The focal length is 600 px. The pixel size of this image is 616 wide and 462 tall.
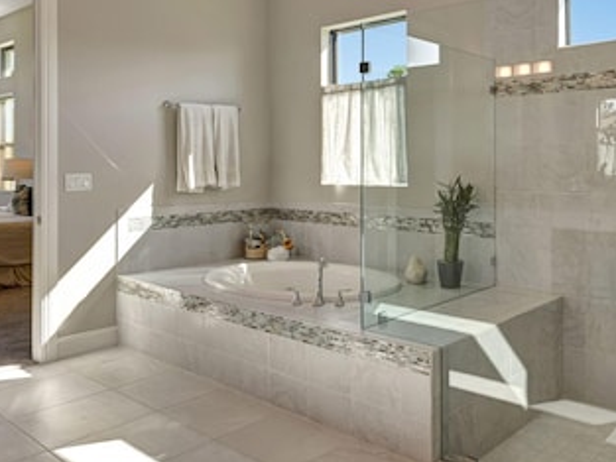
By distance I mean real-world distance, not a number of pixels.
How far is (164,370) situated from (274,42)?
2578 millimetres

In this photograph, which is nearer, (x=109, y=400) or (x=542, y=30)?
(x=542, y=30)

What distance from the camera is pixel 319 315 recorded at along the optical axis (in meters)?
3.09

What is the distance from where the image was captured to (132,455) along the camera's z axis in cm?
276

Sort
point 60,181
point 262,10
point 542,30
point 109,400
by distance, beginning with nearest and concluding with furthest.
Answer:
1. point 542,30
2. point 109,400
3. point 60,181
4. point 262,10

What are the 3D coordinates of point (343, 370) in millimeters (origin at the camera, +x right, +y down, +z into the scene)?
(176, 612, 2780)

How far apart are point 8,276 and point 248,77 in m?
3.16

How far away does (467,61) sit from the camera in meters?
3.02

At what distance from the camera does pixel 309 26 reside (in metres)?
4.49

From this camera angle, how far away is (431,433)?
243cm

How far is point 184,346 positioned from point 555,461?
2.20 metres

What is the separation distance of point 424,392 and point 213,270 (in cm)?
213

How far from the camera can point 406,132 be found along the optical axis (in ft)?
10.7

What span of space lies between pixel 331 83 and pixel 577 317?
2.52m

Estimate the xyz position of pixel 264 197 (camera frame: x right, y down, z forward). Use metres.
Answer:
(-0.32, -0.28, 4.94)

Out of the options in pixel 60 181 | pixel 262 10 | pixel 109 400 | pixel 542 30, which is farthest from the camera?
pixel 262 10

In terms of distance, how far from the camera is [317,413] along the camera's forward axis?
294 cm

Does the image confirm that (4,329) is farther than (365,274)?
Yes

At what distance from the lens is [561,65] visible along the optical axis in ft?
8.83

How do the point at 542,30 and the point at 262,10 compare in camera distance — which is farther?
the point at 262,10

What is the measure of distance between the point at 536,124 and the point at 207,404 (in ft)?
7.05

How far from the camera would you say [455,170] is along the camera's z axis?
10.3 feet

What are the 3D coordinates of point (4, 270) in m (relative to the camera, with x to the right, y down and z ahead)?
(-2.73, 0.32, 6.26)
